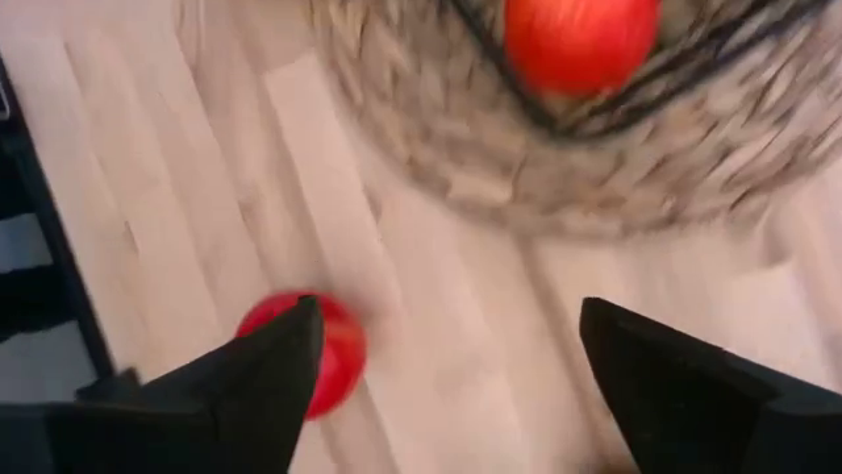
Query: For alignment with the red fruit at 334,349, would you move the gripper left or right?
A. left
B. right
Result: A
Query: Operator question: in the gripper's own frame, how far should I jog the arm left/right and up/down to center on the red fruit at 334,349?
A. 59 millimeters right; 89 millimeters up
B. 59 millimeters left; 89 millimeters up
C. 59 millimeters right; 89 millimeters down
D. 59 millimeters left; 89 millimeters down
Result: D
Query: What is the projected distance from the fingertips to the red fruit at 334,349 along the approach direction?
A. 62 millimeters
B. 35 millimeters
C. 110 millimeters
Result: C
